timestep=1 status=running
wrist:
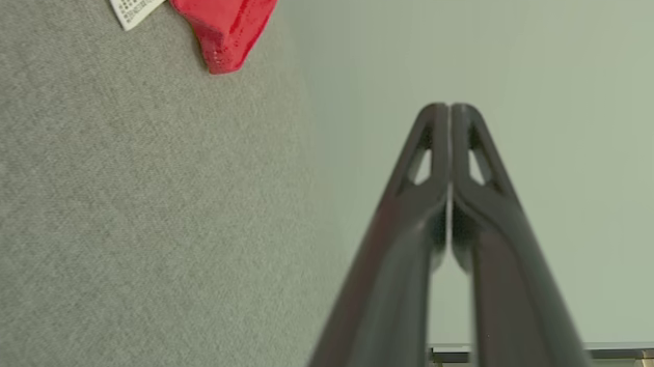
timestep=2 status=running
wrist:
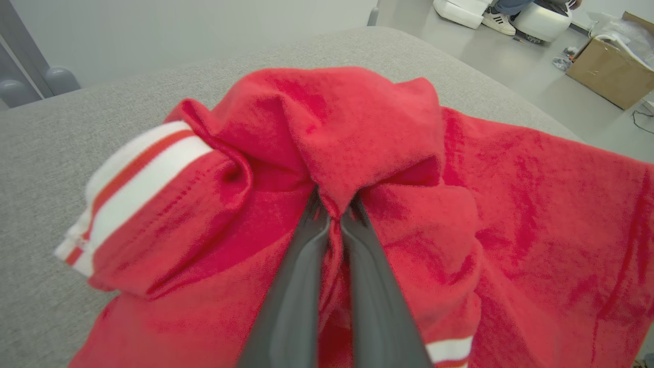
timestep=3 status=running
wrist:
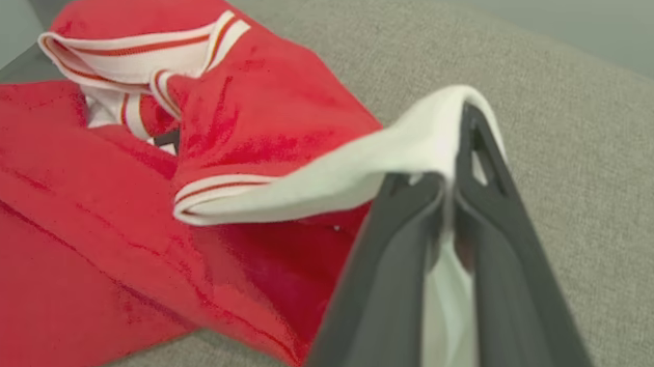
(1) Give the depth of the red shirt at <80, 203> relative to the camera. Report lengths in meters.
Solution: 0.222 meters
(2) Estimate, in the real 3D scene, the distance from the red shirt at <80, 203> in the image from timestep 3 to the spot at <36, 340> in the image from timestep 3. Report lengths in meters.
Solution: 0.051 meters
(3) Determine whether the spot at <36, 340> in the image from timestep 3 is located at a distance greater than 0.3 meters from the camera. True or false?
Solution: false
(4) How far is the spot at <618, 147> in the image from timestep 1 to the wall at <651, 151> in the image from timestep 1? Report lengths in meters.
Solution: 0.058 meters
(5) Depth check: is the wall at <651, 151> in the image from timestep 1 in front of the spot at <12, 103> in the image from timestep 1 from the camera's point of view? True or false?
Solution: false
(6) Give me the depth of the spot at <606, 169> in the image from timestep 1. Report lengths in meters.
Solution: 0.832 meters
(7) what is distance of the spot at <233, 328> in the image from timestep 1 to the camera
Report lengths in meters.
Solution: 0.325 meters
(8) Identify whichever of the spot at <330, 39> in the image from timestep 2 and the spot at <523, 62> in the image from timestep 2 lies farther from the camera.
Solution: the spot at <523, 62> in the image from timestep 2
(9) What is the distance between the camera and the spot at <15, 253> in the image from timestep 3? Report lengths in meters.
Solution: 0.227 meters
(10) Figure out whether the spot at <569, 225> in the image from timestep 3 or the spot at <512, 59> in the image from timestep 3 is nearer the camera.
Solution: the spot at <569, 225> in the image from timestep 3
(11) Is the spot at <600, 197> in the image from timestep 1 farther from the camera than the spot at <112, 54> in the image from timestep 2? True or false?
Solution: true
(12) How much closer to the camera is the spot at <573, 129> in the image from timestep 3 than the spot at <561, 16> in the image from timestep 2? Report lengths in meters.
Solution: 1.398 meters
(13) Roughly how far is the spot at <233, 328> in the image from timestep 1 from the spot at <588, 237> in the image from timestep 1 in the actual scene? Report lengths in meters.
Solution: 0.842 meters
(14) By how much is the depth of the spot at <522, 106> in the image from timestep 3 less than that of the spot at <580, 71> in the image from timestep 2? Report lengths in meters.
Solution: 1.250 meters
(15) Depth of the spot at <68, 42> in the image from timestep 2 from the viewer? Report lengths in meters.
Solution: 0.407 meters
